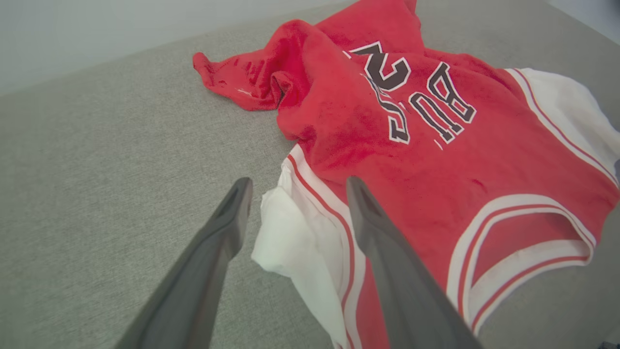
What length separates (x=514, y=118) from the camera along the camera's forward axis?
23.2cm

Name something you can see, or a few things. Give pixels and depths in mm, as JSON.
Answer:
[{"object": "garment", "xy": [460, 165], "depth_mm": 206}]

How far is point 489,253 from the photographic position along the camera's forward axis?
175 millimetres

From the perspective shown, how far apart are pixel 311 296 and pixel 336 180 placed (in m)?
0.084

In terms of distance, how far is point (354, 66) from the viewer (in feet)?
0.673

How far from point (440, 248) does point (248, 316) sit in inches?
5.62

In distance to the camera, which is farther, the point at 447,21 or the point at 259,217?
the point at 447,21

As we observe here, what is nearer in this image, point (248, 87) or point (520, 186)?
point (520, 186)

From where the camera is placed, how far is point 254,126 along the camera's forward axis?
0.753 feet

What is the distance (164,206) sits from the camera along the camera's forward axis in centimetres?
18.8

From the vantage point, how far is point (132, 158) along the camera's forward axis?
0.695 ft

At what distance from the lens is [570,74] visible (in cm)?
28.8

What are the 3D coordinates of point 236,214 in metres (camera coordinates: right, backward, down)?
(-0.025, -0.082, 0.016)

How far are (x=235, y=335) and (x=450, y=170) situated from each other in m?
0.205

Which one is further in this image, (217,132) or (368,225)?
(217,132)

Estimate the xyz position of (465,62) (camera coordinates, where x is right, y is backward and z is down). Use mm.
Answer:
(170, -252, -115)

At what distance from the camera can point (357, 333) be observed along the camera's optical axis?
149 millimetres

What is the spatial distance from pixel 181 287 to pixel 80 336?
6.54 inches
